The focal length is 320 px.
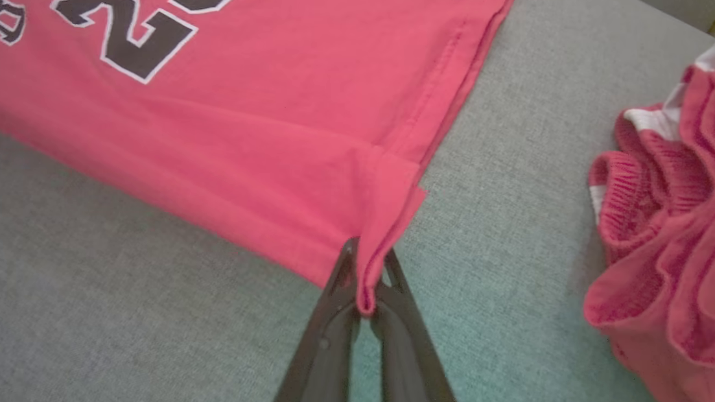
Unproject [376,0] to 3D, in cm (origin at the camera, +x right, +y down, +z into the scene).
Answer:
(1.2, -11.8, 19.5)

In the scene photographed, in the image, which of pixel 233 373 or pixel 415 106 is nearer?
pixel 233 373

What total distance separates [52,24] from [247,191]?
160 millimetres

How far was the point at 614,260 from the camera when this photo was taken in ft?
0.414

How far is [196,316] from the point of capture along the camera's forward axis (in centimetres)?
13.2

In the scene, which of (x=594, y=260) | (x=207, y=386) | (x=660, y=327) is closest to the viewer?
(x=660, y=327)

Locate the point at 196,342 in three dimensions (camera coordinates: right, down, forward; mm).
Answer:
(-67, 58, 128)

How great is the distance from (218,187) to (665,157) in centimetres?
18.8

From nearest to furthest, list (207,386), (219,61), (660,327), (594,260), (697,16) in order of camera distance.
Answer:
(660,327), (207,386), (594,260), (219,61), (697,16)

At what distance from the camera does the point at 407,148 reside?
153 mm

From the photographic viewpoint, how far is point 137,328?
0.427 feet

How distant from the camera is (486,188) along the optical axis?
154 millimetres

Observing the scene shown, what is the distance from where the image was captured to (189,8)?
0.183 metres

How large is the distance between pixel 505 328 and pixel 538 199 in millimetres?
64

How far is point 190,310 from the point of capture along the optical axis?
132mm

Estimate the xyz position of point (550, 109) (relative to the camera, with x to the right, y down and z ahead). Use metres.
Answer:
(0.106, -0.050, 0.175)

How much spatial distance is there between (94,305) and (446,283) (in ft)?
0.499

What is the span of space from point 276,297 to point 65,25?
0.191 metres

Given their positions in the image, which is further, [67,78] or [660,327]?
[67,78]

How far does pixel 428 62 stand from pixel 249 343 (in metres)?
0.163

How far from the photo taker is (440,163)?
0.516ft

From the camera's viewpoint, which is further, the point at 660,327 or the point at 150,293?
the point at 150,293

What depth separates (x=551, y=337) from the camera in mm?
132
